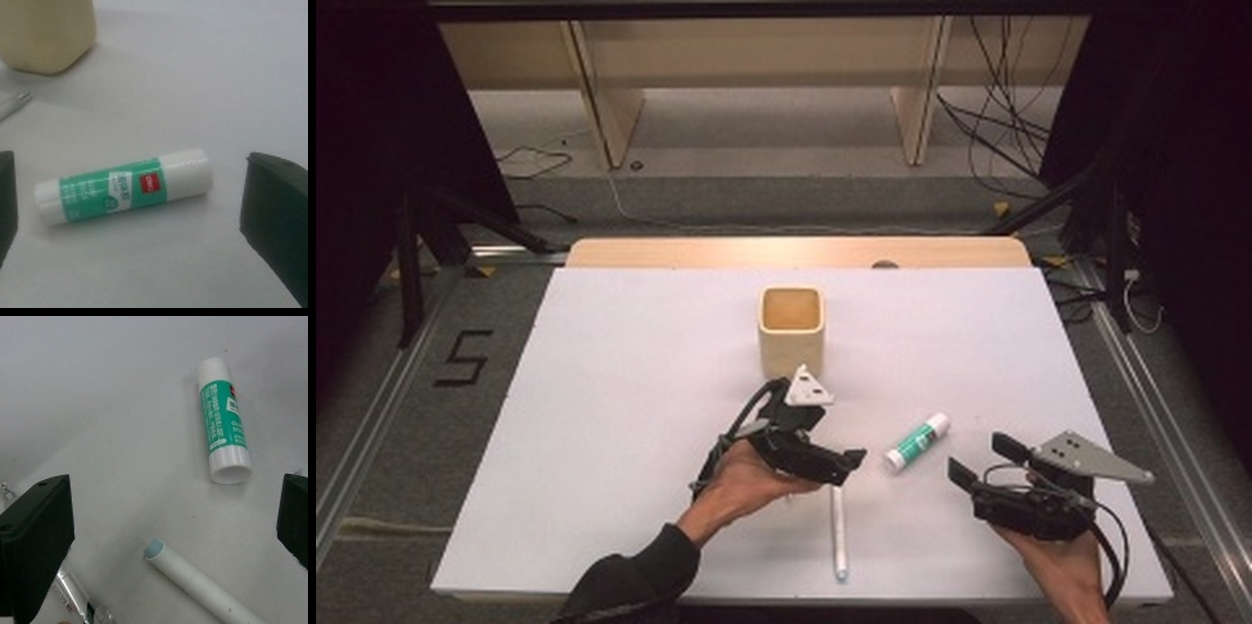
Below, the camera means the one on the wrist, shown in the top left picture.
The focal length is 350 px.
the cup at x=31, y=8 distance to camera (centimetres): 26.6
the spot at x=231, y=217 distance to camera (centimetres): 19.7
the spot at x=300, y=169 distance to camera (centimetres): 9.3
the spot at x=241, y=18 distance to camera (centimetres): 37.2
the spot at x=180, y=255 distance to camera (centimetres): 18.2
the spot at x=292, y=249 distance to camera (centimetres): 8.5
